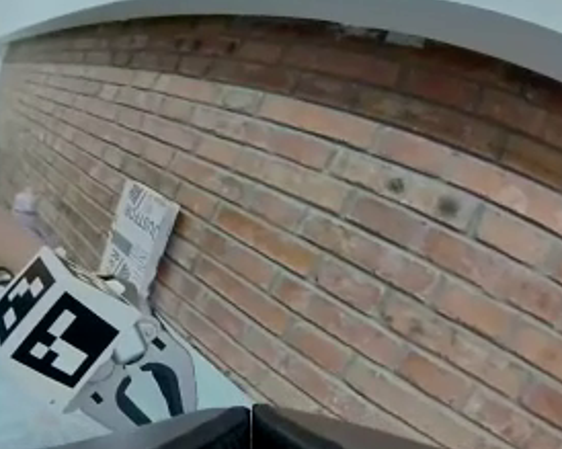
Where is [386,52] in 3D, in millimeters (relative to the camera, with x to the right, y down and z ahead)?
(185, -297, 498)

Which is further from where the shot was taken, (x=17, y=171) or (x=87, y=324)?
(x=17, y=171)

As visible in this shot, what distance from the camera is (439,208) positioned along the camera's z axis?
445 mm

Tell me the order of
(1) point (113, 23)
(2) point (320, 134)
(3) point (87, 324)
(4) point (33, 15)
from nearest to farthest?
1. (3) point (87, 324)
2. (2) point (320, 134)
3. (1) point (113, 23)
4. (4) point (33, 15)

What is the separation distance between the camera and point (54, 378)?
0.473ft

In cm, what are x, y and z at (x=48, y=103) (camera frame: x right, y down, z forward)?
(-103.0, -57.2, 113.4)

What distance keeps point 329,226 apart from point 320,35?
0.37m

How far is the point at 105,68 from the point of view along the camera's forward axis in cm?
91.4

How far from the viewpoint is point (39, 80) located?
4.063ft

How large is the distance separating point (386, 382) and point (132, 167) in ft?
2.55

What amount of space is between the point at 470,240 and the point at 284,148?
0.35 meters

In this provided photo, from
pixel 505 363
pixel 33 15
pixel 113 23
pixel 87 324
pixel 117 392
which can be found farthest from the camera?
pixel 33 15

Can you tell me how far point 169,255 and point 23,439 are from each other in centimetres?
47.6

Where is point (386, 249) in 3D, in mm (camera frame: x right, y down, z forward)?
(165, 37, 474)

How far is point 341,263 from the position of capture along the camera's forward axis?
504mm

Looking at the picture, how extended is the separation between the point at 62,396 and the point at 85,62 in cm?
129.1

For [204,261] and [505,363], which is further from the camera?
[204,261]

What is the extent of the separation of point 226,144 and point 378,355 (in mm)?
493

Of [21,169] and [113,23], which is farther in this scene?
[21,169]

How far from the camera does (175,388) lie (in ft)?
0.76

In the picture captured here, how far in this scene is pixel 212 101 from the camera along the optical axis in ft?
2.18

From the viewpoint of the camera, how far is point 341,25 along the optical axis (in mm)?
539

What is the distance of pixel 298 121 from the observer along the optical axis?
1.845ft
